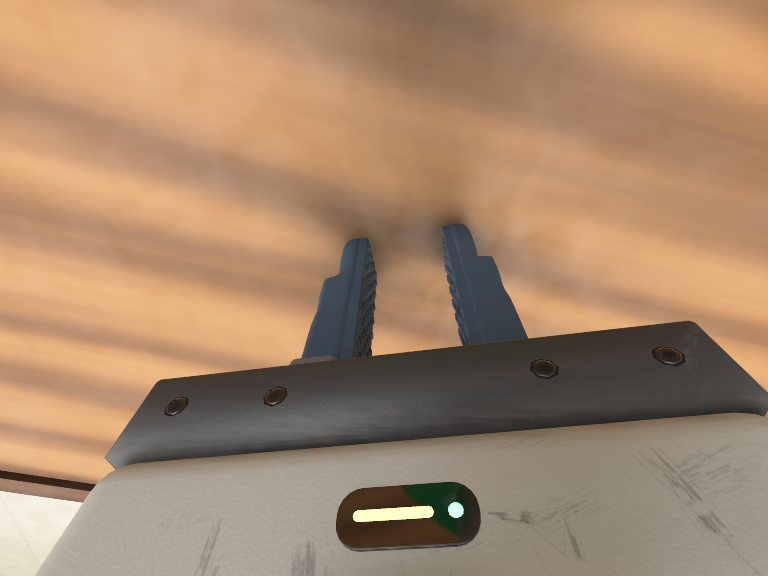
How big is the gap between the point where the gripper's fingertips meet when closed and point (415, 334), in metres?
0.046

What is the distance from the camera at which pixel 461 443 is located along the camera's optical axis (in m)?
0.059

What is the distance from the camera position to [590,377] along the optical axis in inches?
2.57

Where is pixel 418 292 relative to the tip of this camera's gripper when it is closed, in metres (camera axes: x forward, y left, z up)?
(0.011, -0.006, -0.017)

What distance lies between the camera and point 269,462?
6.2 centimetres

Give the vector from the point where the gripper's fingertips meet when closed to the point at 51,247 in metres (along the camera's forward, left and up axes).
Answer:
(0.003, 0.154, 0.002)

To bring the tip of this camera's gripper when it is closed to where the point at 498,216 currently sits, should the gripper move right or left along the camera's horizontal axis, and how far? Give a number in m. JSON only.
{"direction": "right", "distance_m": 0.036}

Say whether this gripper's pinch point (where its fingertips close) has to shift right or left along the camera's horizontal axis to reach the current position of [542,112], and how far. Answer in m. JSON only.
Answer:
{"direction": "right", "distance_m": 0.044}

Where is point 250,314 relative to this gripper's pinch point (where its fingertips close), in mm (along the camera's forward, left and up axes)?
(21, 74, -28)

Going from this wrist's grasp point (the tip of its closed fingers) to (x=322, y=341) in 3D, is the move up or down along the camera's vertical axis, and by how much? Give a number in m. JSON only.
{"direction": "down", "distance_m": 0.030}

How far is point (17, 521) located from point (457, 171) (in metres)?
3.092

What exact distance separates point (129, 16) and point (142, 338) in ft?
0.457

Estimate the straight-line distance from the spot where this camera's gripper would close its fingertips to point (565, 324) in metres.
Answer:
0.085

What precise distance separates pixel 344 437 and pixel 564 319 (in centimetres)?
14.8

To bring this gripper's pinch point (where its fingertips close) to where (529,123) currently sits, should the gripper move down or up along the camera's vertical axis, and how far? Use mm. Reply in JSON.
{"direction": "up", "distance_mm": 42}

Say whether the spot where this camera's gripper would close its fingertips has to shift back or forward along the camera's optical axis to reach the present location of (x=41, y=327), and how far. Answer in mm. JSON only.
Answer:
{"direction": "forward", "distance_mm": 28}

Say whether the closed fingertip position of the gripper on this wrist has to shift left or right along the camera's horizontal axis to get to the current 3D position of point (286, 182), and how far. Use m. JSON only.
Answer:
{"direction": "left", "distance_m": 0.048}

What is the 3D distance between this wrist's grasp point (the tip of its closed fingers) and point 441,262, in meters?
0.015

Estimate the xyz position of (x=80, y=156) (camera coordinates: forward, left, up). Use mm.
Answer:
(144, 114, 49)

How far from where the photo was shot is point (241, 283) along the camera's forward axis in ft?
0.570
